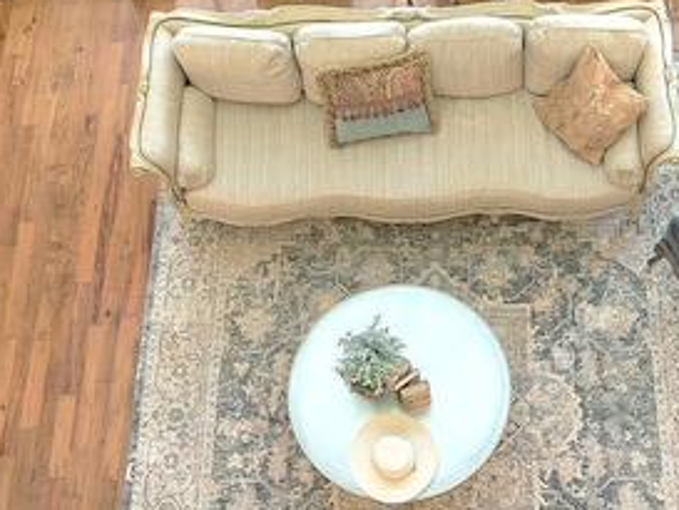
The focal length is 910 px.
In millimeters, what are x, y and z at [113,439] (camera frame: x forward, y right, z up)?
(4069, -978, -809)

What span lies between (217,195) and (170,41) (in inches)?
27.1

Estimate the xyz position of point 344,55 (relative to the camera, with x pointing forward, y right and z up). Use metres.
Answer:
(3.88, 0.03, 0.83)

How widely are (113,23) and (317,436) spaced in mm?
2842

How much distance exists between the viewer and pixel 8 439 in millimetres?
4133

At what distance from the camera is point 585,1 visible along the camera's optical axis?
15.6 ft

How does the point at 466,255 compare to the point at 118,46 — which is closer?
the point at 466,255

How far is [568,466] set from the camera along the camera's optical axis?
3711mm

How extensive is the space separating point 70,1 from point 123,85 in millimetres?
683

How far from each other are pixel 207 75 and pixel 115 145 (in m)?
0.97

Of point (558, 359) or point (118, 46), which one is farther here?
point (118, 46)

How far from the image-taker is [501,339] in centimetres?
397

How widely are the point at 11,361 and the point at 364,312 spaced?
175 centimetres

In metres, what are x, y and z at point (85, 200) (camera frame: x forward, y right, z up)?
(4.63, -1.23, 0.26)

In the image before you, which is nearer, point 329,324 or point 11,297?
point 329,324

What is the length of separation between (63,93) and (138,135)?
50.5 inches

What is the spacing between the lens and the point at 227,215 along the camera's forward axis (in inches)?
160

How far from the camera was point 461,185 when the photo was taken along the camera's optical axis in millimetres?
3901

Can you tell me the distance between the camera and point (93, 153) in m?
4.75

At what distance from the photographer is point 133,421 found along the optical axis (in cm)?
407

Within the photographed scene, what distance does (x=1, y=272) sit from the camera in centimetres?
450
